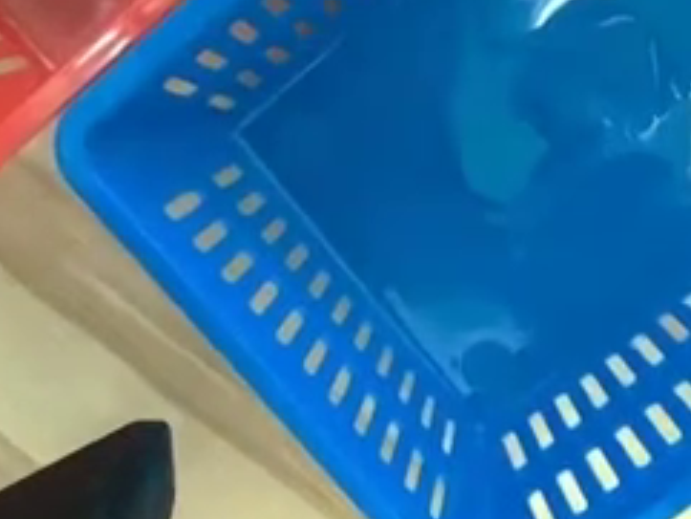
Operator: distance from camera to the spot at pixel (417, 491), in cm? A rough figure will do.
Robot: About 17 centimeters.
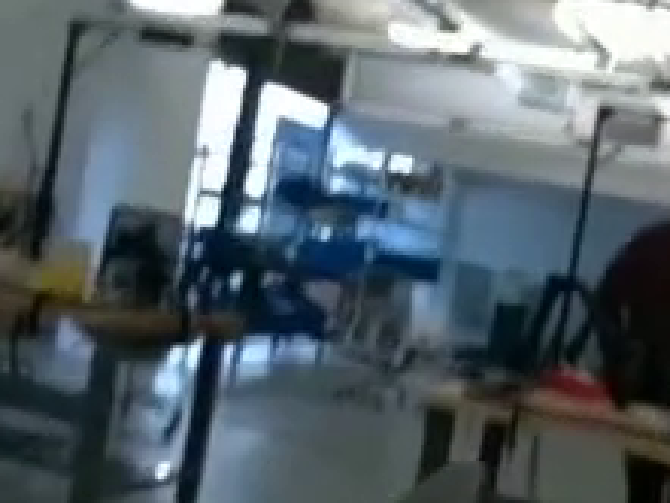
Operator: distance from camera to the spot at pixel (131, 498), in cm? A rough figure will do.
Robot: About 408 centimeters.
